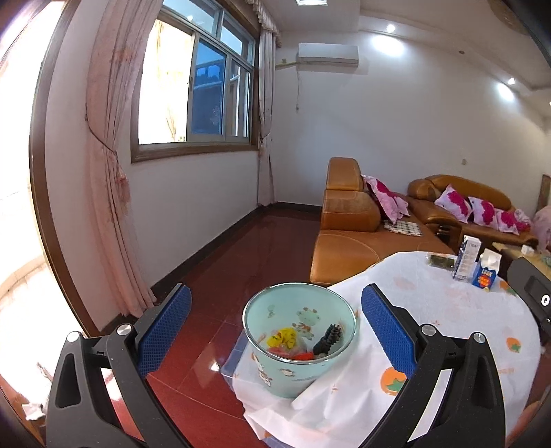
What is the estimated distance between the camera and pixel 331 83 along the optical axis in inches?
91.50

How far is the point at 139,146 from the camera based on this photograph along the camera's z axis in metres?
0.900

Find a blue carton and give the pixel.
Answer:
(486, 269)

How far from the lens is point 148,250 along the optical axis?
3.602 feet

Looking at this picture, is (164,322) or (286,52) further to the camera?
(286,52)

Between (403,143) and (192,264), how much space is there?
2.865 metres

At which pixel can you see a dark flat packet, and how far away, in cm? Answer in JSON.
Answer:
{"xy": [440, 260], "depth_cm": 51.8}

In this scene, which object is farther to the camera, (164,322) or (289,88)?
(289,88)

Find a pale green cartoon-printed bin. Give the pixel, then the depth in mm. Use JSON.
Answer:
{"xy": [293, 365], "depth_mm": 291}

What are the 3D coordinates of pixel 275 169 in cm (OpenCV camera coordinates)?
(-1.0, -79.2, 285.1)

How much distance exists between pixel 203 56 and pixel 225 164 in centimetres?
104.6

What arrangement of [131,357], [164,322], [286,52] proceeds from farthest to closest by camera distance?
[286,52] → [164,322] → [131,357]

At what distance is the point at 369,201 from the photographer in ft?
4.683

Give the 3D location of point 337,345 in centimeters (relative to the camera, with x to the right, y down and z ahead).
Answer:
(13.2, 25.4, 39.3)

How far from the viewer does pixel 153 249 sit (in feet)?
3.718

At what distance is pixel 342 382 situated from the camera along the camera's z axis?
0.905 ft

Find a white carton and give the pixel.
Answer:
(466,258)

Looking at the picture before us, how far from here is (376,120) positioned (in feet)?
7.658

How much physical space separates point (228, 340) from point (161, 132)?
129.2 cm

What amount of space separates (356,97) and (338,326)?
9.396 feet

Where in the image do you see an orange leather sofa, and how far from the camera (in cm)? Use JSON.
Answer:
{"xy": [348, 234], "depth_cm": 128.5}

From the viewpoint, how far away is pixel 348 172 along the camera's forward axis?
5.392ft
